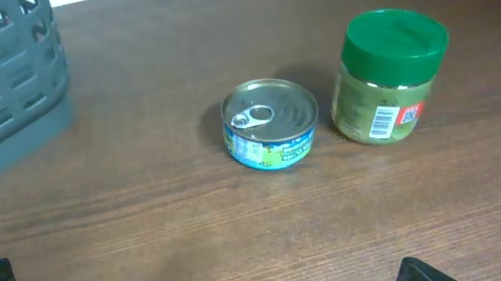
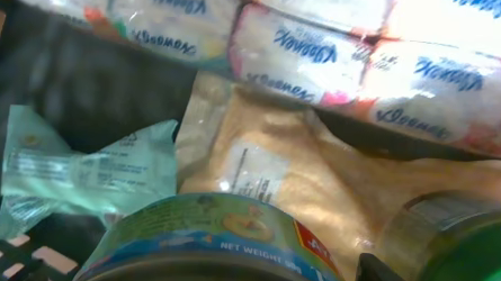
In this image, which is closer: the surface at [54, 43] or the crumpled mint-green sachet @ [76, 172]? crumpled mint-green sachet @ [76, 172]
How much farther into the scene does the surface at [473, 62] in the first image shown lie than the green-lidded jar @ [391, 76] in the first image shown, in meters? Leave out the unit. 0.125
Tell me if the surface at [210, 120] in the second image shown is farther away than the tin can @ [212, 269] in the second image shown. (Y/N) Y
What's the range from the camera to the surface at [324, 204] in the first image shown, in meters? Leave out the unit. 0.268
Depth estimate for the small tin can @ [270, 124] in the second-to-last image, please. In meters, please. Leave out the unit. 0.282
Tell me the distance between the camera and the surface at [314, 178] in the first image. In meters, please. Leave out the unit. 0.285
